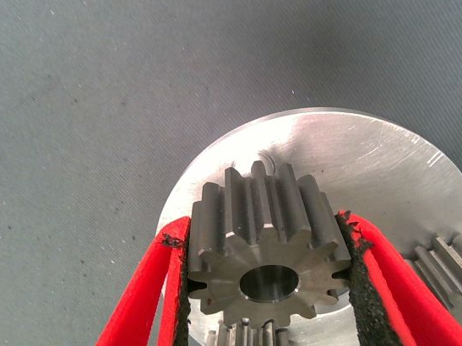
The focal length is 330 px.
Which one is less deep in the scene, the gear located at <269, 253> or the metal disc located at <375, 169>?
the gear
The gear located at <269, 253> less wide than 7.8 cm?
yes
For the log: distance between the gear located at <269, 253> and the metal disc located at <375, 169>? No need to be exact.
about 3 in
